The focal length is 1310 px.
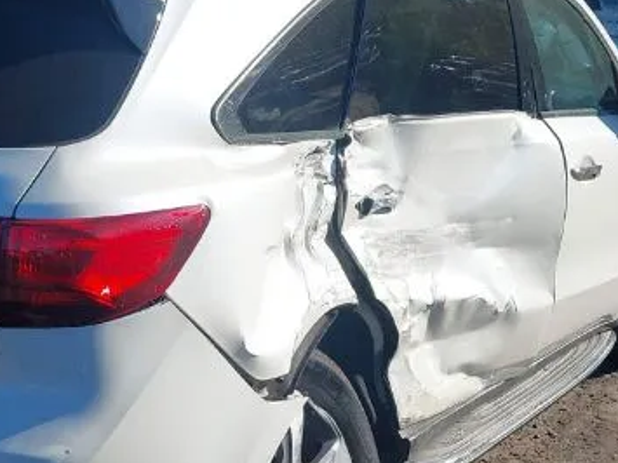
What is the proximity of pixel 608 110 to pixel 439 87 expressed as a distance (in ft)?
4.38

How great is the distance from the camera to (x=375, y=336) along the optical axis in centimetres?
335

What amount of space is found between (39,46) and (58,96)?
0.51ft

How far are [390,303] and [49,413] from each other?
1149mm

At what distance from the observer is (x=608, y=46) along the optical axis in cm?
527

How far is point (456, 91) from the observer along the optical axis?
394cm

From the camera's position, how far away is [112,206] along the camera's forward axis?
252cm

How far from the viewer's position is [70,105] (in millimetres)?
2637

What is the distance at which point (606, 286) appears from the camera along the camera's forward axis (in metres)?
4.95

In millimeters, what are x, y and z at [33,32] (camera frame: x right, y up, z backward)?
(-583, 425, -2760)

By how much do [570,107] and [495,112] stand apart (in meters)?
0.67

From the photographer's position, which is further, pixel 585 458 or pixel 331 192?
pixel 585 458

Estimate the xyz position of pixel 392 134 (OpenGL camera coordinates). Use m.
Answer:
(0.21, 0.25, -3.49)

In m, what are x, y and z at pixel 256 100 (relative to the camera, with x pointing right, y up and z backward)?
(-0.12, 0.30, -3.00)

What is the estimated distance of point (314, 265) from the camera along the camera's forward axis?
9.97ft

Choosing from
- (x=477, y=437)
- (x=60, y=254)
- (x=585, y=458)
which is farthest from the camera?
(x=585, y=458)

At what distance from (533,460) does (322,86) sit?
1.97 m

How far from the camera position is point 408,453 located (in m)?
3.63

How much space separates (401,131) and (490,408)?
107 cm

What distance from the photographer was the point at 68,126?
2.60 meters

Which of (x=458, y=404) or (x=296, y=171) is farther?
(x=458, y=404)

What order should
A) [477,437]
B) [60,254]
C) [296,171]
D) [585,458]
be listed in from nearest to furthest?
[60,254] < [296,171] < [477,437] < [585,458]

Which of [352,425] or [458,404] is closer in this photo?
[352,425]
